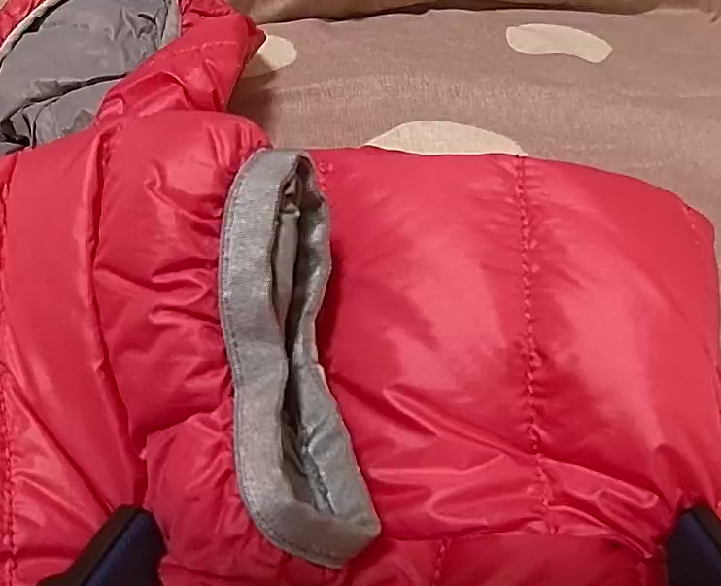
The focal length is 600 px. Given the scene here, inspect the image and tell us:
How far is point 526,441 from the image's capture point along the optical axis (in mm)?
90

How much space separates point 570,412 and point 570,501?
0.014m

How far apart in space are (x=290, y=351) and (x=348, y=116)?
0.177m

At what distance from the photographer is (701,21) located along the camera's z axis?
1.183ft

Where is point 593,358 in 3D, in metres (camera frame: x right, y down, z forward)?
(0.038, 0.010, 0.092)

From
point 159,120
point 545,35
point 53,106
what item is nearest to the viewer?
point 159,120

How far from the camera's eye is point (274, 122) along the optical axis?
0.811 feet

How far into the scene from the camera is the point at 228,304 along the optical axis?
8.8cm

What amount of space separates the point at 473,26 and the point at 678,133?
0.165 meters

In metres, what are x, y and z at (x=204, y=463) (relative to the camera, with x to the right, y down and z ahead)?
(-0.024, 0.025, 0.086)

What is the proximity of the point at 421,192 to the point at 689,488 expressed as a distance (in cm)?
7.2

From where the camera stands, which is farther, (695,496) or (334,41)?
(334,41)

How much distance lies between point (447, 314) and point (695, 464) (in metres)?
0.049

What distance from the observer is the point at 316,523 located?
7.8 centimetres

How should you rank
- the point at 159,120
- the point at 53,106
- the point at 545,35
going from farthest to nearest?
the point at 545,35 → the point at 53,106 → the point at 159,120

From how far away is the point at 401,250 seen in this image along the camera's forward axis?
0.105 meters

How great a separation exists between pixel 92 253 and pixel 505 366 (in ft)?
0.239

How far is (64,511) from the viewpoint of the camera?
0.093 metres

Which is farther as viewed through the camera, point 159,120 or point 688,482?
point 159,120

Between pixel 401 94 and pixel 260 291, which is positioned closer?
pixel 260 291

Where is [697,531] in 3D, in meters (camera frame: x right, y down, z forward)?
(0.052, 0.037, 0.077)

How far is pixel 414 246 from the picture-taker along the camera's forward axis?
0.105m

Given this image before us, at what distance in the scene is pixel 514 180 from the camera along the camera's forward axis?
11.1 cm
